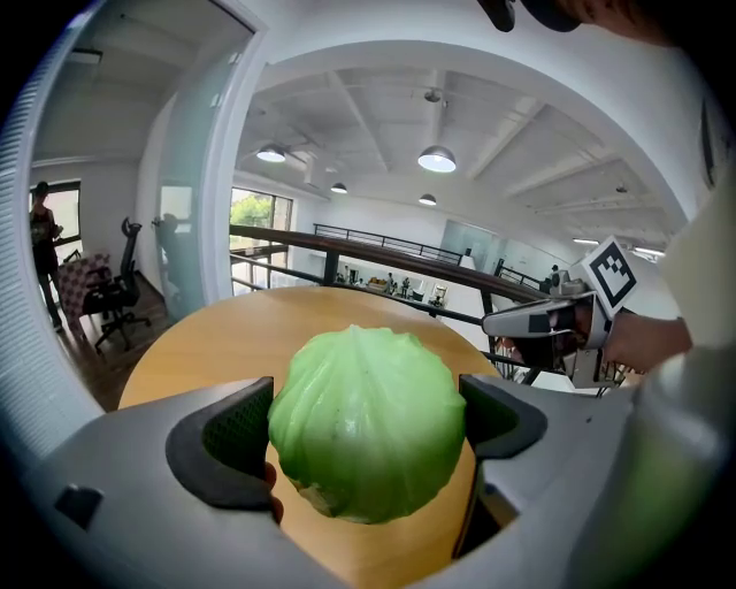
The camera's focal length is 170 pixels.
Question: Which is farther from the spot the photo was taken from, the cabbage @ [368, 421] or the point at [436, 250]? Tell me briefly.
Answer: The point at [436, 250] is more distant.

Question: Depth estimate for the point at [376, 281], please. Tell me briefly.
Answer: The camera is 20.5 feet from the point at [376, 281].

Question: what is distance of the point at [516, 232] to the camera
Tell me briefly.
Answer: Its depth is about 16.4 feet.

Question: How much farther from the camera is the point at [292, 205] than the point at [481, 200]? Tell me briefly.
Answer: The point at [292, 205] is 2.7 feet farther back.

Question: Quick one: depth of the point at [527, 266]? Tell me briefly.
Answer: 17.4 feet or so.

